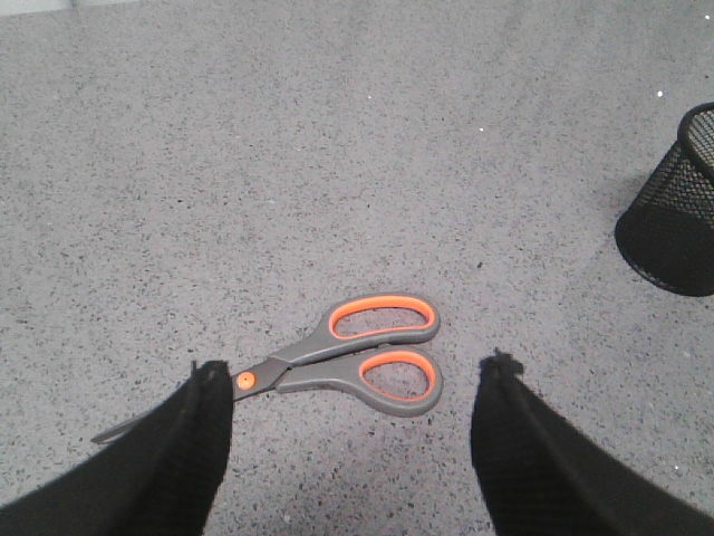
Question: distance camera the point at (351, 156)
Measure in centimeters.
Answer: 43.0

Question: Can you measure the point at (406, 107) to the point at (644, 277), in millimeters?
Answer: 228

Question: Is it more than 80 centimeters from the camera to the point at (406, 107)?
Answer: no

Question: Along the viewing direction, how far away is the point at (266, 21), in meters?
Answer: 0.530

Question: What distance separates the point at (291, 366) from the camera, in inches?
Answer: 12.4

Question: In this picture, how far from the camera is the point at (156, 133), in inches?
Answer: 16.7

